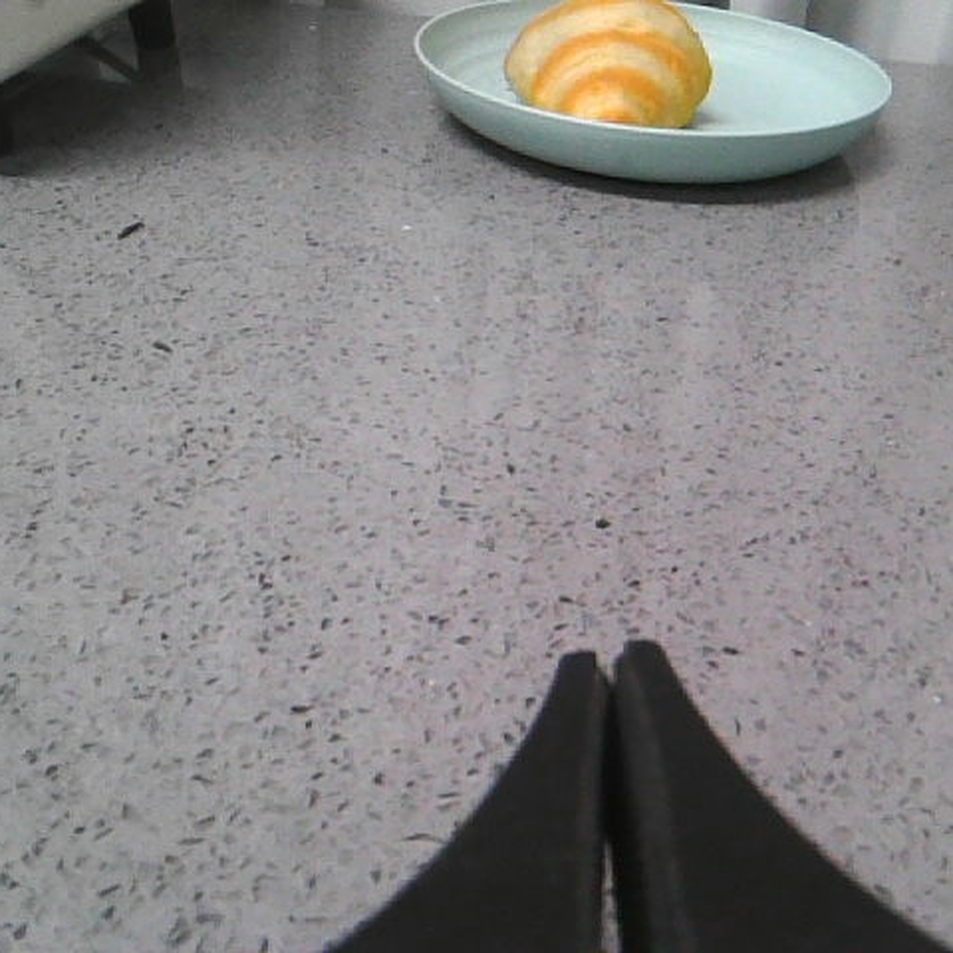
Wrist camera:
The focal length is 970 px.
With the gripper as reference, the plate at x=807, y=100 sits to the right.
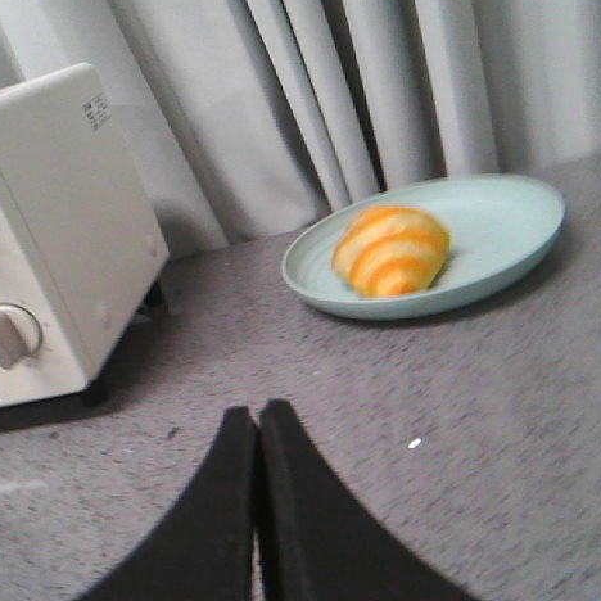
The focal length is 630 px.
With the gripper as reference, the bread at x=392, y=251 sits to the right.
